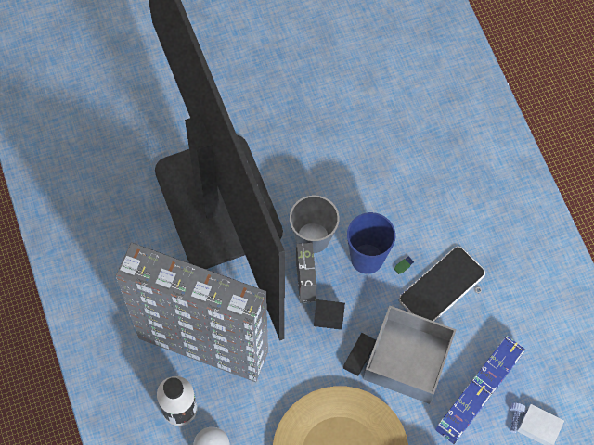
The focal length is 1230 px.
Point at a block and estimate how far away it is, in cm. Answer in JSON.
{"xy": [329, 314], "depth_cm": 200.7}
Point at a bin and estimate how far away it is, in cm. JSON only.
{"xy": [409, 354], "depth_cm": 202.0}
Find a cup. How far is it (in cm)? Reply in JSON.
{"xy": [314, 221], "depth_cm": 210.1}
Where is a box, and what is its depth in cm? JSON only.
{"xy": [195, 311], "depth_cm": 176.2}
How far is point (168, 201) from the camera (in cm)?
211.2
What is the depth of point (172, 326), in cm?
188.1
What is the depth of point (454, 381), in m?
2.01
